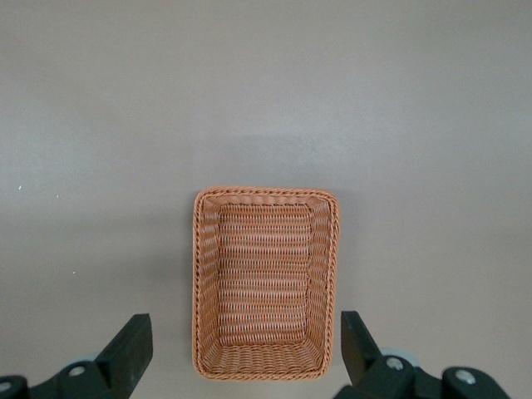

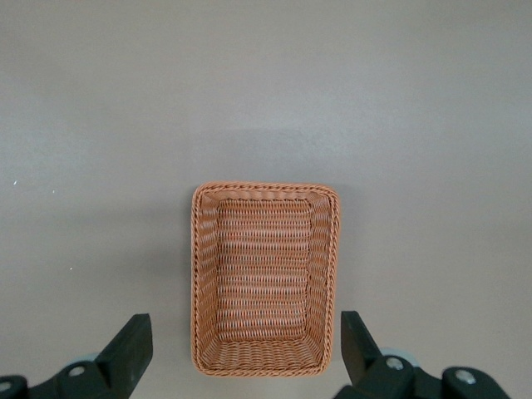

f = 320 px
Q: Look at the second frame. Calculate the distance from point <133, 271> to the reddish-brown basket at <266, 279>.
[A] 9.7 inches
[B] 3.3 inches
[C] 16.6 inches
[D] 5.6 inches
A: [A]
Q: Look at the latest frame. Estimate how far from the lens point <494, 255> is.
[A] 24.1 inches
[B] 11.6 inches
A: [A]
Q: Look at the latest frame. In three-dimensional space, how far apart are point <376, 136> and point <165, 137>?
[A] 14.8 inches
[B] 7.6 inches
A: [A]
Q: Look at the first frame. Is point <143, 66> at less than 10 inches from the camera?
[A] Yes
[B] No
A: [B]
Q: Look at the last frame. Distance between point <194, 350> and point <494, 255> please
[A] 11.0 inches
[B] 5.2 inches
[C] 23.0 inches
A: [C]
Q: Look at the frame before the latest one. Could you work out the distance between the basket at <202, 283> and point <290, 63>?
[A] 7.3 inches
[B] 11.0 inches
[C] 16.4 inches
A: [C]
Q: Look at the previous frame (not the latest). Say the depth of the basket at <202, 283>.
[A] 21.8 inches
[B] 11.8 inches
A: [A]
